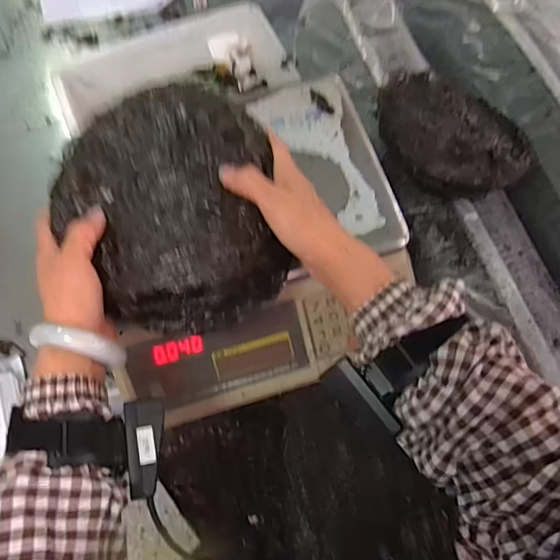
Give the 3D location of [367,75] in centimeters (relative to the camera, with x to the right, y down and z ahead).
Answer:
(12.6, -29.6, 68.0)

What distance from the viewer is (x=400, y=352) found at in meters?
0.328

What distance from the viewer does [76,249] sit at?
0.358 meters

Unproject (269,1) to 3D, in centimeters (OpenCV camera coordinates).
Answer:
(-2.2, -61.5, 103.7)

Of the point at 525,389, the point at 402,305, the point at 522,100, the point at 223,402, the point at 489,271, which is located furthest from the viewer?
the point at 522,100

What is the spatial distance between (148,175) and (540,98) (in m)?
0.563

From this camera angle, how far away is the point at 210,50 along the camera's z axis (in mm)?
816

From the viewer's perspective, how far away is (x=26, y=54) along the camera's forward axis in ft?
2.949

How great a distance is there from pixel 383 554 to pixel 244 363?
1.070ft

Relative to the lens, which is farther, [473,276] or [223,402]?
[473,276]

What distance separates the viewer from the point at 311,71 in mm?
769

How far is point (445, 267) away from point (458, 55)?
38.9 cm

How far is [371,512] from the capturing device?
1.995 feet

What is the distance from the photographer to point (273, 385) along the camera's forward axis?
0.502 meters

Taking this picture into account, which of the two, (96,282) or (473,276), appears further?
(473,276)

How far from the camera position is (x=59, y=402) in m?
0.315

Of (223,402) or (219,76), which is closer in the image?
(223,402)

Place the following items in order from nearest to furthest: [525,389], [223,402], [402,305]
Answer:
[525,389] < [402,305] < [223,402]

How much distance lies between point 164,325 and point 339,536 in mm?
396

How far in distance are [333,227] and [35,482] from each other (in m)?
0.259

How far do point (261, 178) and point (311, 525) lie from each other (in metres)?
0.469

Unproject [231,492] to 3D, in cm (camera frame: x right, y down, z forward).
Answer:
(-6.4, 28.4, 62.6)

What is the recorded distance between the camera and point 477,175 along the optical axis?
0.574 m
